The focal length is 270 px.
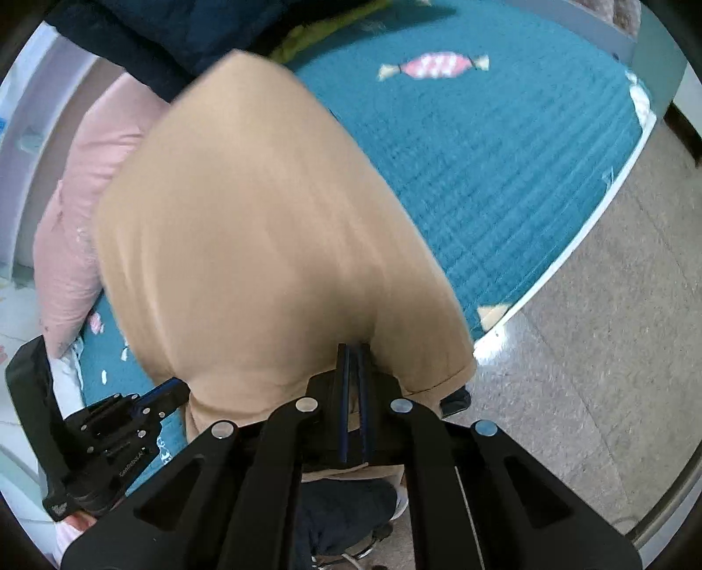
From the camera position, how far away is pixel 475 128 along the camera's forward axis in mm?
244

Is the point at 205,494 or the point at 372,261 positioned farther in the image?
the point at 372,261

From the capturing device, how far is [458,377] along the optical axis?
106 mm

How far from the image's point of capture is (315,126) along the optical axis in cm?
12.0

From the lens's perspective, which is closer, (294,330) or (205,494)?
(205,494)

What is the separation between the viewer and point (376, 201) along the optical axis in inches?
4.48

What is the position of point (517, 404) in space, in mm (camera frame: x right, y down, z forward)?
(455, 323, 586)

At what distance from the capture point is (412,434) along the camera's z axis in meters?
0.064

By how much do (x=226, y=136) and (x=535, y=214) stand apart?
10.27 inches

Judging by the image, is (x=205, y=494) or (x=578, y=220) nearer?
(x=205, y=494)

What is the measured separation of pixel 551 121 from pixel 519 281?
216 mm

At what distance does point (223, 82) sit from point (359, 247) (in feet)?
0.490

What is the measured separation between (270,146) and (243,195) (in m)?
0.029

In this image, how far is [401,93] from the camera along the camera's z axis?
0.290 meters

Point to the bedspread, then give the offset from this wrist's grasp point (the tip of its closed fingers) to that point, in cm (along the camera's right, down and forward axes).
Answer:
[504,153], offset (16.1, -17.8, 9.8)

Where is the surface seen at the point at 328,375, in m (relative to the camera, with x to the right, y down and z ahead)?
(-0.009, 0.033, 0.099)

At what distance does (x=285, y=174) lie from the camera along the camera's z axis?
11.9 cm

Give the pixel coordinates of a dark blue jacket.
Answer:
[175,34]

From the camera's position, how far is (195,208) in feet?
0.432
